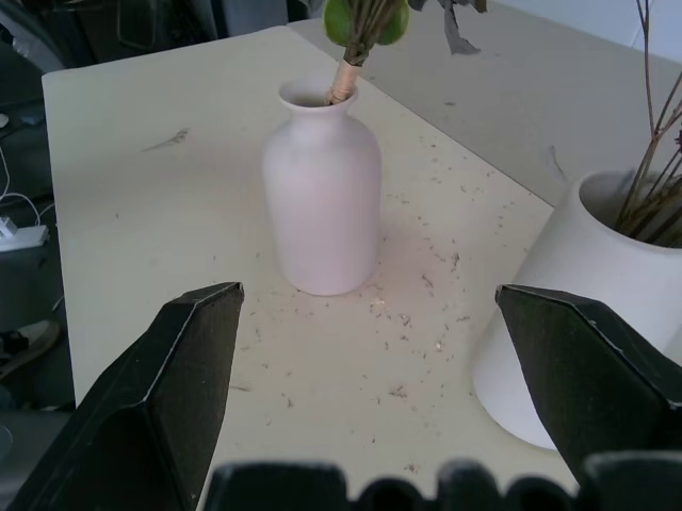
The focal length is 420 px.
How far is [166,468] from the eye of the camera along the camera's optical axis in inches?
2.49

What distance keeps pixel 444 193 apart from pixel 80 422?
0.377 metres

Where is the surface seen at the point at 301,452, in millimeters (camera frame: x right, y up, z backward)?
(-19, -109, -230)

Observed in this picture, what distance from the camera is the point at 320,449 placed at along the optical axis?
231mm

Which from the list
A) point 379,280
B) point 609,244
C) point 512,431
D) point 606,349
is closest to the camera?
point 606,349

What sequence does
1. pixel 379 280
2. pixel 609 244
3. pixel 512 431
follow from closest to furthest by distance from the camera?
pixel 609 244
pixel 512 431
pixel 379 280

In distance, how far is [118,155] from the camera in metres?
0.453

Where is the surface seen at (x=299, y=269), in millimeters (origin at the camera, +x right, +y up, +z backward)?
(-24, -11, -293)

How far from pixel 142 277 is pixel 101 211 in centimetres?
10.7

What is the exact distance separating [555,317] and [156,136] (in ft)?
1.616

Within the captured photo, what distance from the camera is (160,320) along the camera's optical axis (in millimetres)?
72

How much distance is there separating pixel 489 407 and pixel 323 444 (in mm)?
95

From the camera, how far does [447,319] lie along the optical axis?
0.965 ft

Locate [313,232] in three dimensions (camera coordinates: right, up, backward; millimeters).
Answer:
(-13, 14, -264)

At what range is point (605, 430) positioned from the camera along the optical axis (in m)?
0.067

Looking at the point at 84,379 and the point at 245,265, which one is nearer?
the point at 84,379

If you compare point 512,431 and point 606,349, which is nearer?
point 606,349

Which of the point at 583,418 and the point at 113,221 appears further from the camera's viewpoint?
the point at 113,221

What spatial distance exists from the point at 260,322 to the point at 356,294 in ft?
0.237

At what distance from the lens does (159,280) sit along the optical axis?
321 mm

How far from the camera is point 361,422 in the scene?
24.3cm

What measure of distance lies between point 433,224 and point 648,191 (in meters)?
0.199

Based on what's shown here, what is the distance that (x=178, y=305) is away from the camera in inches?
3.00
